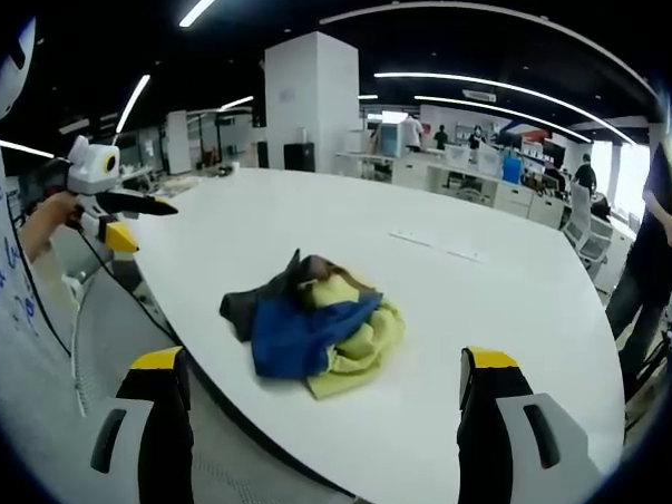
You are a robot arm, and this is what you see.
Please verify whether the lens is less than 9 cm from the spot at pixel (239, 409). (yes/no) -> No.
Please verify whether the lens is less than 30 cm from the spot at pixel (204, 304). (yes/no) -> No.
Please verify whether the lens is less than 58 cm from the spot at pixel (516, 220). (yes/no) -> No.
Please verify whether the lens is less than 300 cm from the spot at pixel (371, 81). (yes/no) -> No.
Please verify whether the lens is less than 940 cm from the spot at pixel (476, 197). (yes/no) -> Yes.
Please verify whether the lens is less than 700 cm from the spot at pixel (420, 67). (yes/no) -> Yes.
